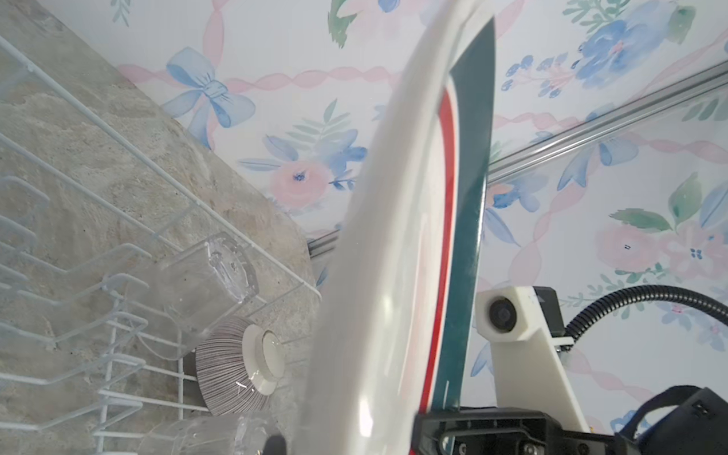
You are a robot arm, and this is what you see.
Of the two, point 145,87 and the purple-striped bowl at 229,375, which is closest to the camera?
The purple-striped bowl at 229,375 is closer to the camera.
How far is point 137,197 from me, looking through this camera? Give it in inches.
The depth is 15.5 in.
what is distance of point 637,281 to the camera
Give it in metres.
0.768 m, roughly.
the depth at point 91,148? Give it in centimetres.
Its depth is about 35.2 cm.
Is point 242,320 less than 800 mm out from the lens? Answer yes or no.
Yes.
